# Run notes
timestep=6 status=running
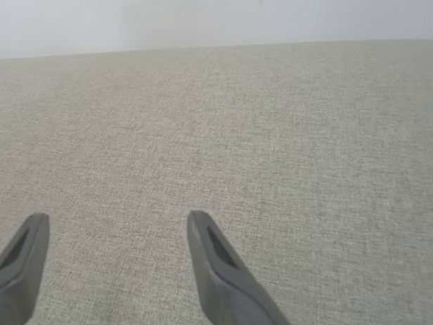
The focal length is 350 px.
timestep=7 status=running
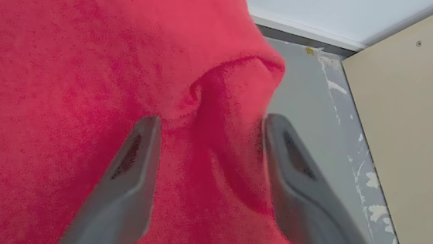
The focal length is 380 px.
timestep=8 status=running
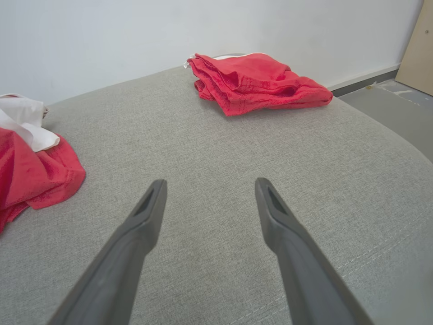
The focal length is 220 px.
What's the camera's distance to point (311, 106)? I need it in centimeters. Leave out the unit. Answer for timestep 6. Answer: 24.5
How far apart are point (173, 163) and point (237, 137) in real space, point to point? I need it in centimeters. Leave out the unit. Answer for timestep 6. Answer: 4.4
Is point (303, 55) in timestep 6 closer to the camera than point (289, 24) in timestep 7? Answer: Yes
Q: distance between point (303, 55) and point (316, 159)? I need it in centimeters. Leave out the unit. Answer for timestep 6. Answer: 13.8
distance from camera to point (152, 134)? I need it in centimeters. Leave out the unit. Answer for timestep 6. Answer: 23.1
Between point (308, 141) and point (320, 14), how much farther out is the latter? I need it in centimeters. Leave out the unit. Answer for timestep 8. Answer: 44.4
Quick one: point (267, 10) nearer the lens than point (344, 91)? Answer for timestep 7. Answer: Yes
